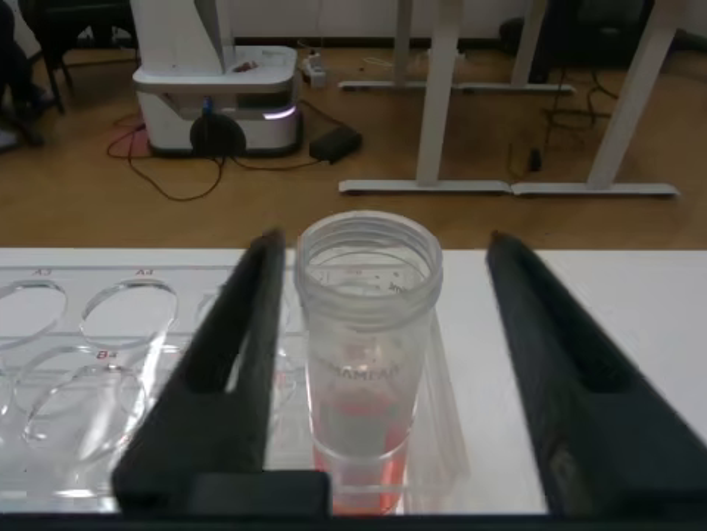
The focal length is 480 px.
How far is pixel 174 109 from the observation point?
1.697 metres

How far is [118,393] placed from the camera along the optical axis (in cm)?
20.0

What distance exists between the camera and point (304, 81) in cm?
242.4

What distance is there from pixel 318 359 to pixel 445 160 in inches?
72.19

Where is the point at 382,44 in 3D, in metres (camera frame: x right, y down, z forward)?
(0.179, -1.373, 2.956)

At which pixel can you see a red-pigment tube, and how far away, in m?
(364, 368), 0.097 m

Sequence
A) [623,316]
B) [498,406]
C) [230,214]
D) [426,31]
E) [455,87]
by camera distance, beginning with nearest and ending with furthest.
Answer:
[498,406], [623,316], [230,214], [455,87], [426,31]

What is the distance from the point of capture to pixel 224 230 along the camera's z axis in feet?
4.807

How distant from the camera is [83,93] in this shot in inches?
89.77

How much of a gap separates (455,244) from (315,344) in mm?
1379

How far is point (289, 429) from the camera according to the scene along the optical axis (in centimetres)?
18.9

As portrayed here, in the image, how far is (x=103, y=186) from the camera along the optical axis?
164.9 centimetres

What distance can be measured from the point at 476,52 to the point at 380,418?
3132 mm

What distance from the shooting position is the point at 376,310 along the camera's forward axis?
8.8 cm

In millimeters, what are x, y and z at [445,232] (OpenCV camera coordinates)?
(286, -103, 1482)

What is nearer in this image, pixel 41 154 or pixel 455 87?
pixel 41 154

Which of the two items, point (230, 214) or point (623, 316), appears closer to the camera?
point (623, 316)

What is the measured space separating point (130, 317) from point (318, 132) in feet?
6.091

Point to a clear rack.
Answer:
[33, 339]
